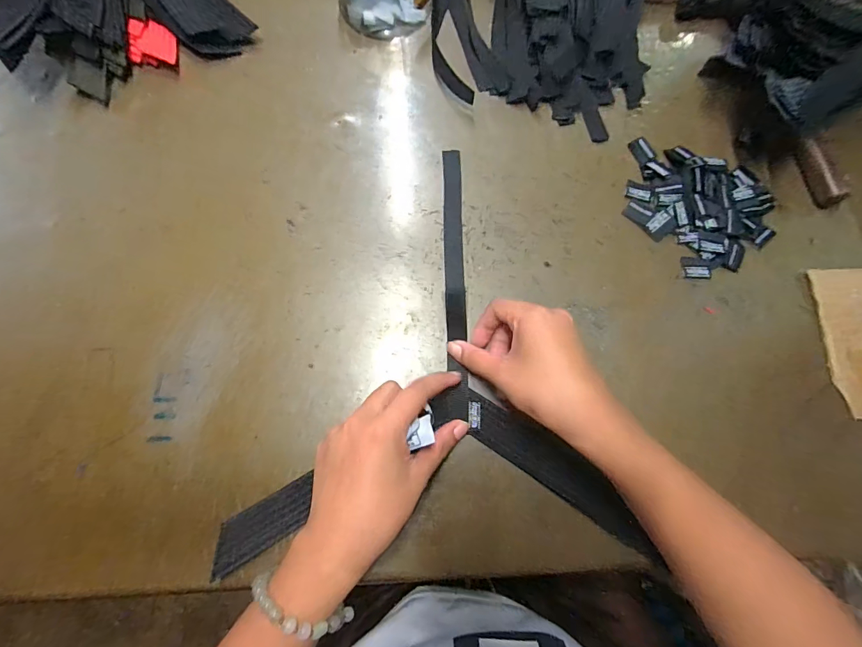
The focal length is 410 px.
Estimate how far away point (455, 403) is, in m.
0.326
